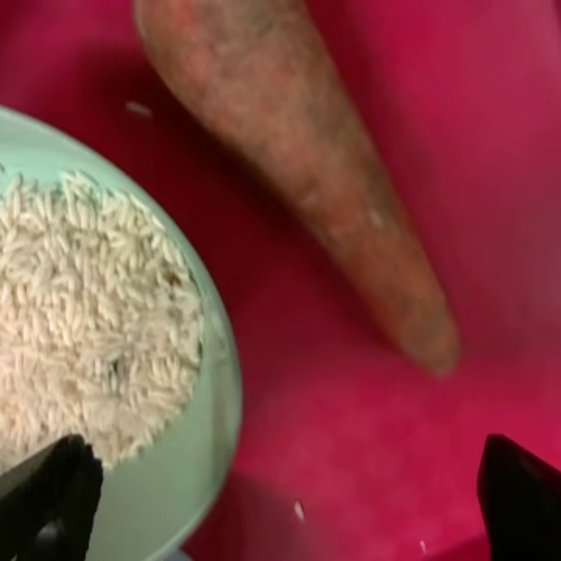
How far ahead, along the approach direction, is the orange carrot near x=304, y=173 from the gripper fingers? Answer in centimeters. A rough figure will do. -> About 4 centimeters
My hand camera: how far up or down to the orange carrot near x=304, y=173 from my aim? Answer in centimeters. A rough figure will do. -> Up 4 centimeters
